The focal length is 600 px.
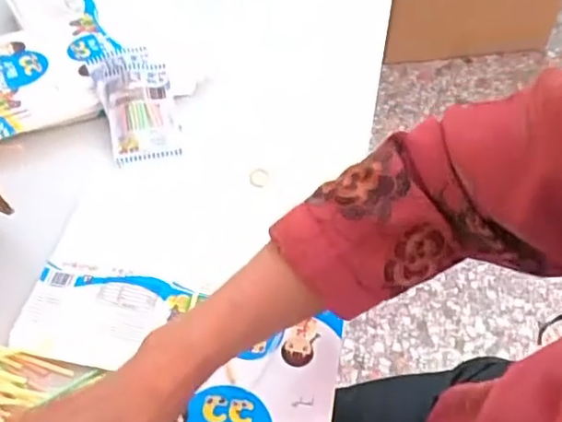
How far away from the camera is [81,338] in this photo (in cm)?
44.3

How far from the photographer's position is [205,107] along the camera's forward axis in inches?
25.04

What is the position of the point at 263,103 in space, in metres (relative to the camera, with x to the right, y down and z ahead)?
(-0.034, -0.216, 1.207)

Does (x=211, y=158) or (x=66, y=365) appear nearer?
(x=66, y=365)

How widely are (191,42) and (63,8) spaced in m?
0.351

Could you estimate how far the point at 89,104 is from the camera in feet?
1.968

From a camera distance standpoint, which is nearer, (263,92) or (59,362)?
(59,362)

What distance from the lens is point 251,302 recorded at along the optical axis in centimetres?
34.4

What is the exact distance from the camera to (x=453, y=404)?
19.64 inches

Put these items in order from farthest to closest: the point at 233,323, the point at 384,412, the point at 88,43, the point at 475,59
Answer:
the point at 475,59 → the point at 88,43 → the point at 384,412 → the point at 233,323

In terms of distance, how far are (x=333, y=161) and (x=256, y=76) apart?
31.7cm

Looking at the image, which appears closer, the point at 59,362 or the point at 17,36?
the point at 59,362

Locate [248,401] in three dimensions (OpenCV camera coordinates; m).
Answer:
(-0.023, 0.132, 0.417)

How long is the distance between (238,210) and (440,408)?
0.277 meters

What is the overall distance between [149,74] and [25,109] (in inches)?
4.93

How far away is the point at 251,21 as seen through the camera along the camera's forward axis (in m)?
1.011

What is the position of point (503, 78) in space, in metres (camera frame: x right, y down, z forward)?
(0.680, -0.404, 1.834)

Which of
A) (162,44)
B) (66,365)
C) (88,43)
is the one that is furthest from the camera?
(162,44)

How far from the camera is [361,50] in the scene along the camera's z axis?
3.543 ft

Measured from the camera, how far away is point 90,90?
60.6 cm

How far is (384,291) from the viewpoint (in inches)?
14.46

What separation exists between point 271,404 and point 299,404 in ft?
0.071

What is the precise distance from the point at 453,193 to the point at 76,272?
0.303 meters
